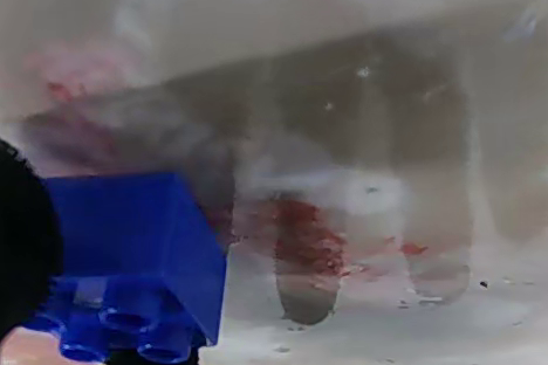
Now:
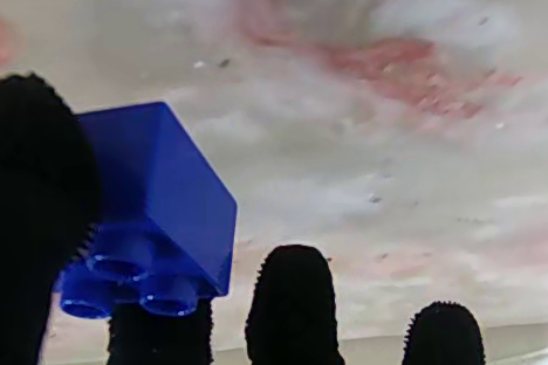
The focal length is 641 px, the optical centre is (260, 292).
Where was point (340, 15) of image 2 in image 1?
[198, 173]
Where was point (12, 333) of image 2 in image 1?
on the gripper
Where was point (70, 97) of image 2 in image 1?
out of view
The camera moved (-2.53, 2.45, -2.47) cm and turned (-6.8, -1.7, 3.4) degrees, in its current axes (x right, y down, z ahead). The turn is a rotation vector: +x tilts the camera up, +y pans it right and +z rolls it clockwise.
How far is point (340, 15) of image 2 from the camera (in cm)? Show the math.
In image 1: (198, 173)
Lens distortion: small
Corrected for the turn = (198, 173) rotated by (6.8, 1.7, -3.4) degrees = (206, 96)
Parallax in x = 206 - 340 = -134 px
Pixels from centre = 206 - 260 = -54 px
Depth = (focal length * move right - pixels from centre * move ahead) / parallax = (641 * (-2.53) - (-54) * (-2.47)) / (-134) = (-1621.73 - 133.38) / (-134) = -1755.11 / (-134) = 13.1 cm
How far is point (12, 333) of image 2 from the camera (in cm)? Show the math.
In image 1: it moves with the camera, so can't triangulate
Estimated depth ≈ 6.4 cm
